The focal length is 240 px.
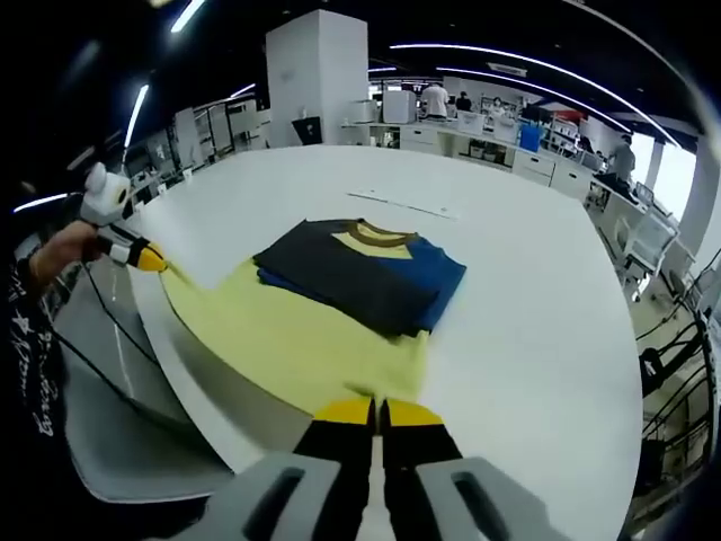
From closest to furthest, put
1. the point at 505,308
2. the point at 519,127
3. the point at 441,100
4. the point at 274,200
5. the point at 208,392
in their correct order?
1. the point at 208,392
2. the point at 505,308
3. the point at 274,200
4. the point at 519,127
5. the point at 441,100

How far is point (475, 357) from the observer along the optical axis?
9.94 inches

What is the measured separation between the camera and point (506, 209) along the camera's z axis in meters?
0.543

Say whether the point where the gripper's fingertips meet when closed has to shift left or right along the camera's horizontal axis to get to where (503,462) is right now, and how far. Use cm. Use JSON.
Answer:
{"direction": "right", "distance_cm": 11.7}

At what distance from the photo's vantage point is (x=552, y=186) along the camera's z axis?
5.224ft

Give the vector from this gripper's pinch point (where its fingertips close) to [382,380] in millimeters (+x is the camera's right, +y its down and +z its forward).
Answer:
(-2, 43, 111)

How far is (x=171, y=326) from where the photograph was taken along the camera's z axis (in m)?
0.290

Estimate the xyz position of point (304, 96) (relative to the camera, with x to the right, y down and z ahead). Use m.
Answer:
(-0.846, -2.357, 2.111)

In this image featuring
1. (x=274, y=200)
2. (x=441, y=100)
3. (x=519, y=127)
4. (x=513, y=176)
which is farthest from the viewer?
(x=441, y=100)

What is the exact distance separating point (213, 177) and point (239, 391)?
1.341 metres

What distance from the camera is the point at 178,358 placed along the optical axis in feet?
0.813

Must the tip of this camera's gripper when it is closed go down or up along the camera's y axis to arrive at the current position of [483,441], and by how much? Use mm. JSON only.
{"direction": "down", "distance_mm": 97}

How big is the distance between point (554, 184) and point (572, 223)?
1.688m

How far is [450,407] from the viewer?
0.699 ft

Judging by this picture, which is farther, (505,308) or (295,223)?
(295,223)

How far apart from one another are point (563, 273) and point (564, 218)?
344 mm

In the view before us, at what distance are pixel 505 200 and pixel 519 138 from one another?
6.316 ft

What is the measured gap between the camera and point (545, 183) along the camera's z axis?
5.294 ft

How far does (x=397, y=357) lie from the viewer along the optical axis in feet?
0.849

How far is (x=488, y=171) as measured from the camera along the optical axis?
798 millimetres

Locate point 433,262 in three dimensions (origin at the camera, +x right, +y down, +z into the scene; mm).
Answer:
(96, -42, 374)

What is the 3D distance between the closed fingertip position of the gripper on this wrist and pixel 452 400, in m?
0.131

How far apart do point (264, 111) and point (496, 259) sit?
3701 millimetres

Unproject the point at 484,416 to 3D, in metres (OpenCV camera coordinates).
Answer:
(0.116, 0.133, 0.201)

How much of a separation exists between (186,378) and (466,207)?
2.153 feet

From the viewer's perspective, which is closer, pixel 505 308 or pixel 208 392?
pixel 208 392
